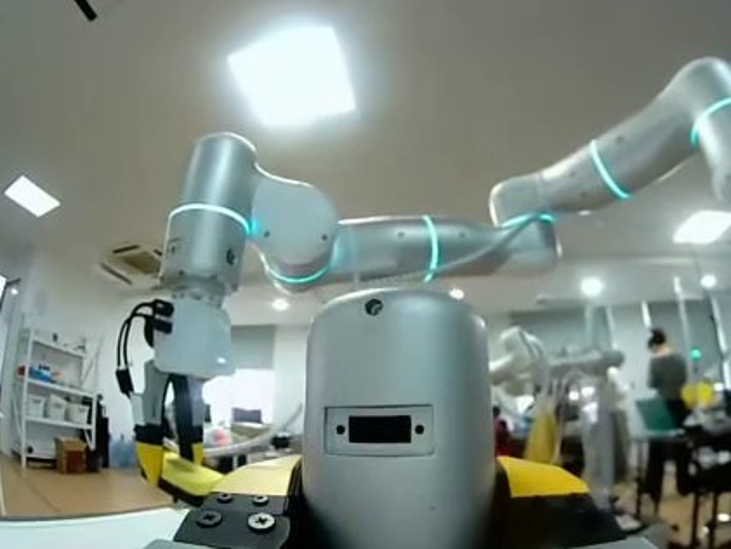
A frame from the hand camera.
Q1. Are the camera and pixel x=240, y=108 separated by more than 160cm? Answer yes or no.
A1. yes

